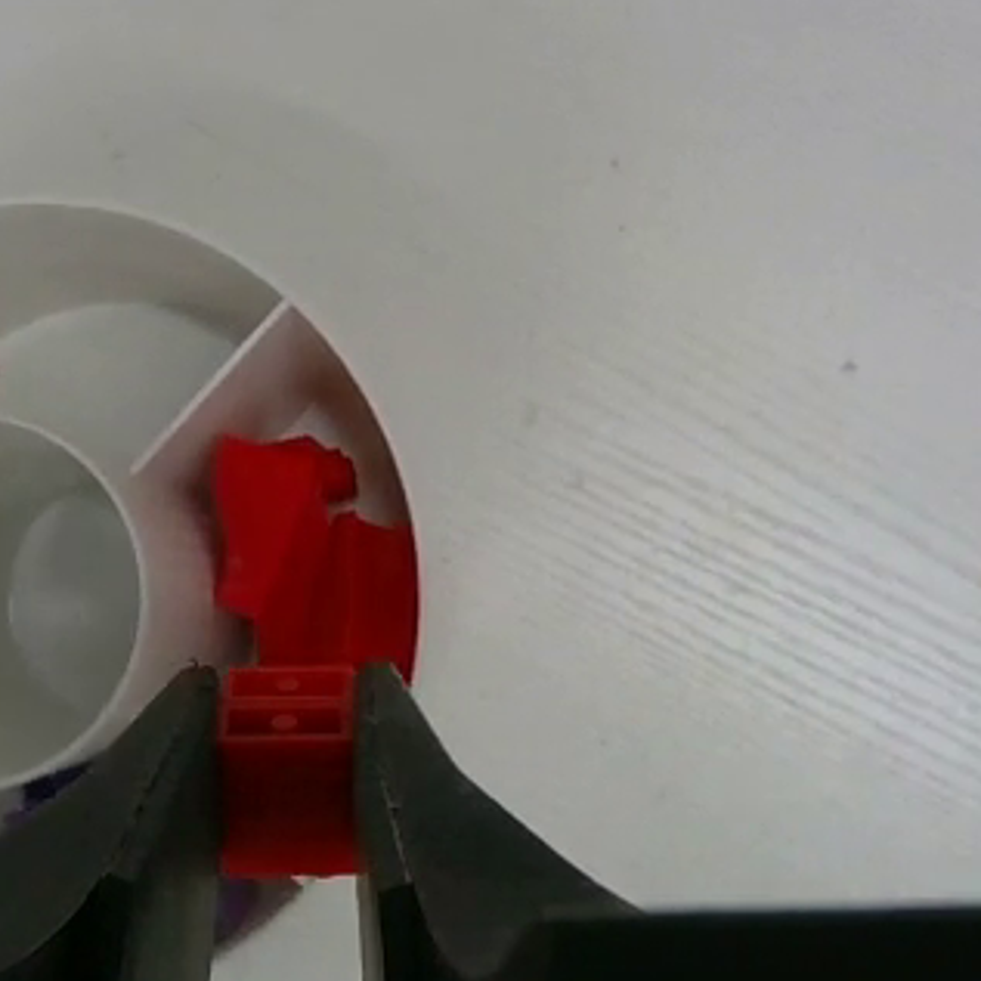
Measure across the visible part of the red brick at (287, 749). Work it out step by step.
True span ≈ 2.4 cm
Edge pixels: (285, 665), (291, 876)
Span in pixels = √((291 − 285)² + (876 − 665)²) = 211 px
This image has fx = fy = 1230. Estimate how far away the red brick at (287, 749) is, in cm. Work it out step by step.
Distance from the camera = focal length × true span / span in pixels = 1230 × 2.4 / 211 = 14.0 cm
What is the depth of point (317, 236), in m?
0.314
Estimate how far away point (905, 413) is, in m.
0.294
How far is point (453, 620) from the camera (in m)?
0.305
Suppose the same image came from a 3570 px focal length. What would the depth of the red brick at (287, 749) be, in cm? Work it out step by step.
Distance from the camera = focal length × true span / span in pixels = 3570 × 2.4 / 211 = 40.6 cm
